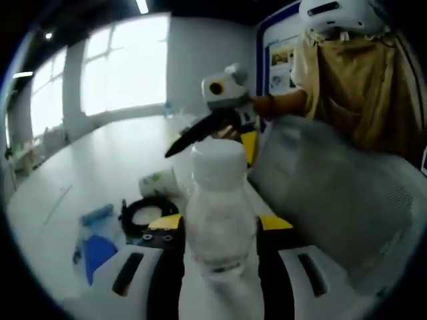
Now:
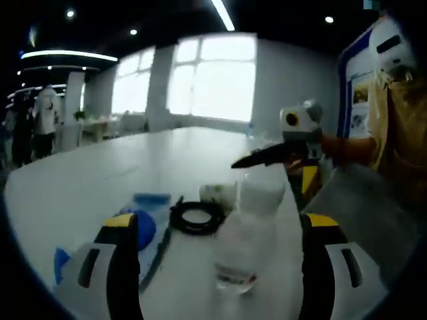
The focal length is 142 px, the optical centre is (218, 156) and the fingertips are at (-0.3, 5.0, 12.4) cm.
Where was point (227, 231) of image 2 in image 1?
[197, 218]
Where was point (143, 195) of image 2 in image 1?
[89, 215]
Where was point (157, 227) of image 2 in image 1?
[116, 243]
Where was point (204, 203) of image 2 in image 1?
[148, 198]
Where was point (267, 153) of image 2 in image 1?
[197, 129]
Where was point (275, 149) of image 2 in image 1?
[203, 123]
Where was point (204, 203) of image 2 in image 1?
[148, 199]
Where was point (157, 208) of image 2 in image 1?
[106, 224]
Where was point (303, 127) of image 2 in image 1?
[230, 94]
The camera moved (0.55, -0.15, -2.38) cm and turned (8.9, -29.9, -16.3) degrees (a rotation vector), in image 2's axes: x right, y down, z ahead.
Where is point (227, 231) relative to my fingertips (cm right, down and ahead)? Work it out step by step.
Match in image 1: (197, 218)
Lens distortion: too large to triangulate
Estimated depth ≈ 9.6 cm
Right of the camera ≈ 0.7 cm
Down from the camera ≈ 5.7 cm
Offset = (right, down, depth) - fingertips = (0.7, 5.7, 9.6) - (-0.3, 5.0, 12.4) = (1.0, 0.7, -2.8) cm
Between the fingers? maybe
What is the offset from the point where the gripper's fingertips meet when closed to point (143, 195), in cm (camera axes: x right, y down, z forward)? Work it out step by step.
Match in image 1: (89, 215)
Lens distortion: too large to triangulate
Estimated depth ≈ 28.4 cm
Right of the camera ≈ -17.4 cm
Down from the camera ≈ 8.9 cm
Offset = (right, down, depth) - fingertips = (-17.4, 8.9, 28.4) - (-0.3, 5.0, 12.4) = (-17.1, 3.9, 16.0) cm
Between the fingers? no
